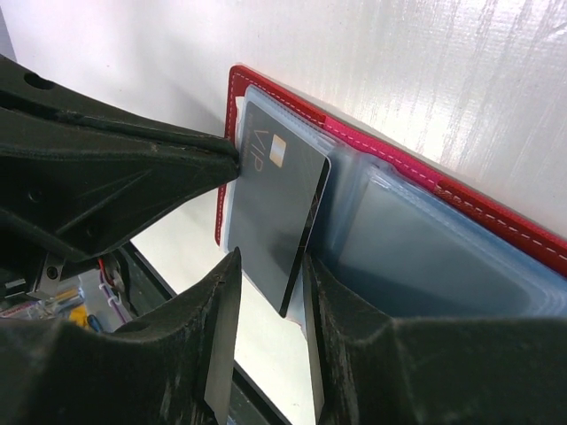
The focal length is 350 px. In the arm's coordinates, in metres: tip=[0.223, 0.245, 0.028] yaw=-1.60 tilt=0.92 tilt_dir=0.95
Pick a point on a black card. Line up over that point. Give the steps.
Black card: pixel (275, 204)
Going straight down, the gripper lands at: (279, 256)
Offset right in the picture ≈ -0.004 m
Offset up in the picture ≈ 0.023 m
Picture right, in the arm's axes = (cos(yaw), sin(yaw)) = (cos(-1.60), sin(-1.60)) = (-0.029, -1.000)
Picture up, in the arm's axes = (-sin(yaw), cos(yaw)) = (1.000, -0.029)
Move = offset right · picture right + offset up · picture up = -0.004 · (-0.029, -1.000) + 0.023 · (1.000, -0.029) = (0.023, 0.003) m
New position = tip + move = (0.223, 0.245) + (0.023, 0.003) = (0.246, 0.248) m
Length of the move = √(0.023² + 0.003²) = 0.023 m
Lined up to begin with (within 0.02 m)? 0.023 ≥ 0.02, so no
